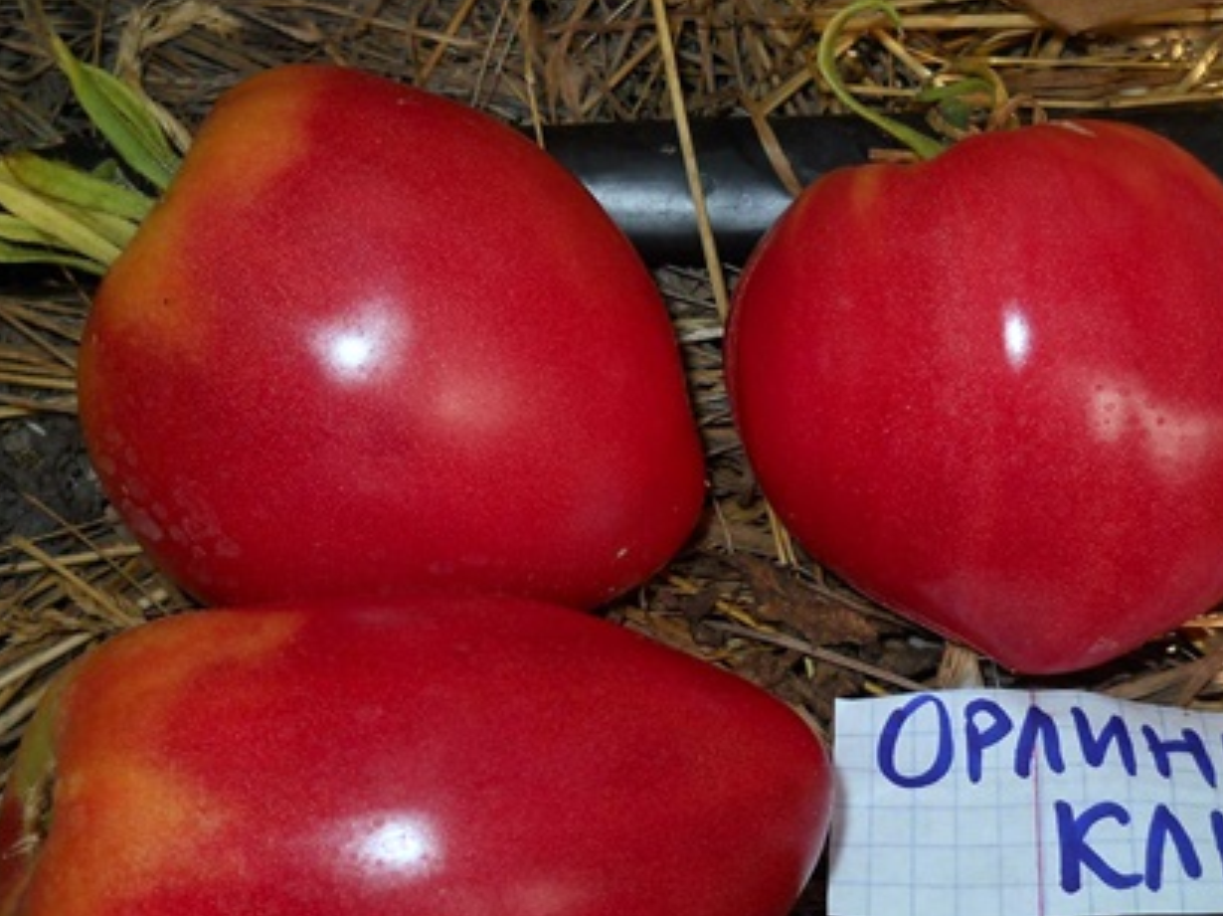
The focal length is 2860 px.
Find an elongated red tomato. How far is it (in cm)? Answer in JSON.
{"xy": [386, 359], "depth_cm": 33.7}
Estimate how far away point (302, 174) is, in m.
0.34
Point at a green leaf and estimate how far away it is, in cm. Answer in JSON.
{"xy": [120, 117], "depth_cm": 35.9}
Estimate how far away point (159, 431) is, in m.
0.34
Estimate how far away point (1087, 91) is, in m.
0.42
